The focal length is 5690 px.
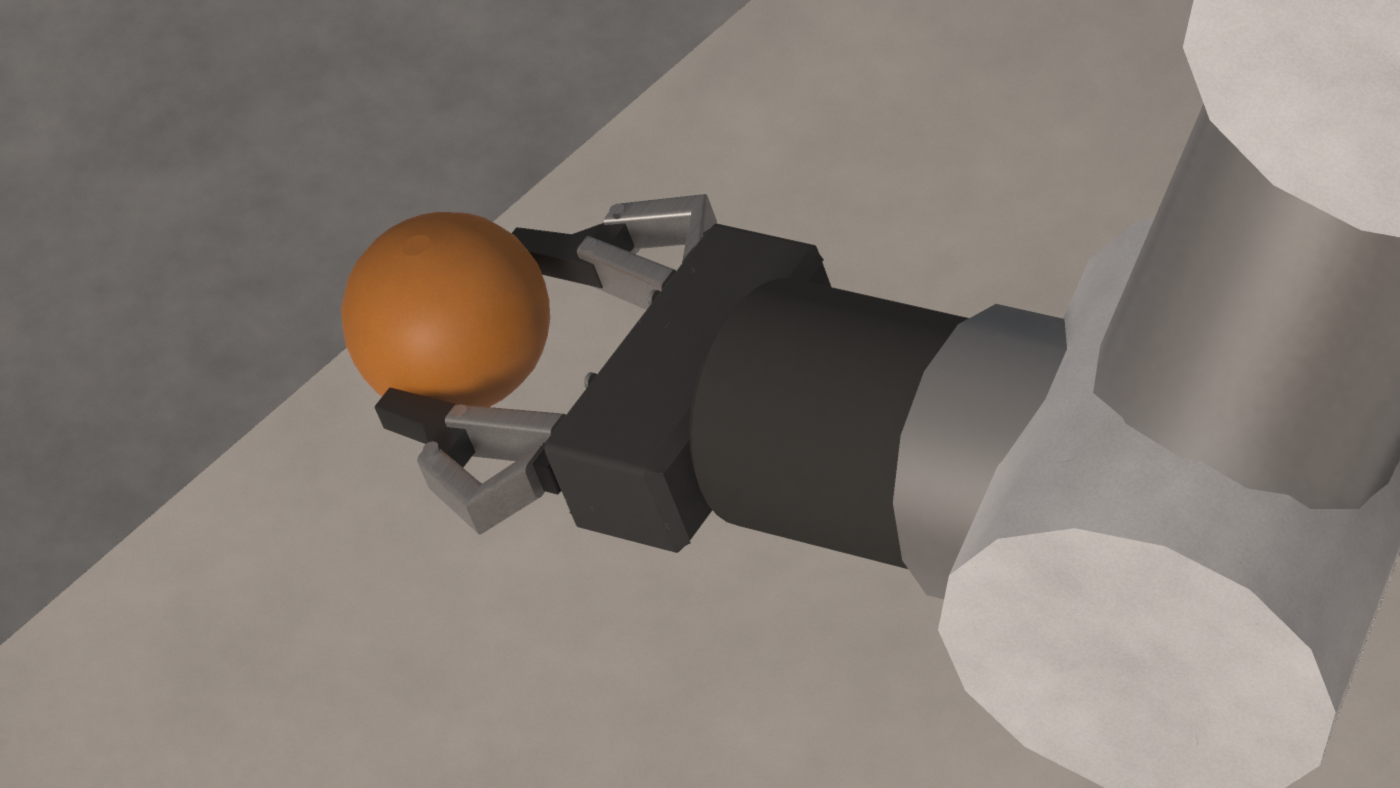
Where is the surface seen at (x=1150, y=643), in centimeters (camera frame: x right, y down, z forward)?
(11.5, 6.4, 144.7)

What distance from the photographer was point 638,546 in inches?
76.52

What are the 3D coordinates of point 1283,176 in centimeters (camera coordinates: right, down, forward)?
(14.1, -5.2, 137.1)

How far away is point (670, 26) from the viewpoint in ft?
11.28

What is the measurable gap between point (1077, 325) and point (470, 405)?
20.4 centimetres

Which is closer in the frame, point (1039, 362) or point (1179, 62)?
point (1039, 362)

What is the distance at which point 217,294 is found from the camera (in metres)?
3.33

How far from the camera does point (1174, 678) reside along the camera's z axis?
1454mm

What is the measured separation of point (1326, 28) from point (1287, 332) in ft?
0.34

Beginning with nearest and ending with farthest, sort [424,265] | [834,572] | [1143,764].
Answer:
[1143,764]
[424,265]
[834,572]

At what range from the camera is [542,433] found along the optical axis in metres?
1.58

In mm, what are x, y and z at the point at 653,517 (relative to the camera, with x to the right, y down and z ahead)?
(-13, 34, 1552)

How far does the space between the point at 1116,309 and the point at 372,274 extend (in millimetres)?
247

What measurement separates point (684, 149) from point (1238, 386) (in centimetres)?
67.6

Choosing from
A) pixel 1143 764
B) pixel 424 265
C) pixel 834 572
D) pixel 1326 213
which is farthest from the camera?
pixel 834 572

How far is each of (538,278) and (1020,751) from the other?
322 millimetres

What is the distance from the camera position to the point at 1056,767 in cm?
185.4

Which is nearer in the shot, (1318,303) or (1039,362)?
(1318,303)

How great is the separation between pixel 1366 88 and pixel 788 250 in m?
0.28

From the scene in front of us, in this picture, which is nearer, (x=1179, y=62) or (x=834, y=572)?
(x=834, y=572)

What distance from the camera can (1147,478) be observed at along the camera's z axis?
1.43m

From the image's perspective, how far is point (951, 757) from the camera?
186.2 cm

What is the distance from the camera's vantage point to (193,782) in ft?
6.23
